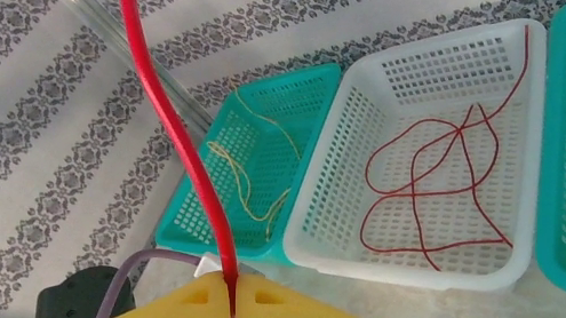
Does the white basket at (405,84) measure less than 10 cm from side to side? Return a boolean. -> false
Next, the distance between the teal basket at (565,181) and the white basket at (405,84). (in centimeters) -> 30.0
What's the camera's distance to the white basket at (405,84)? (in centimeters) -> 67.6
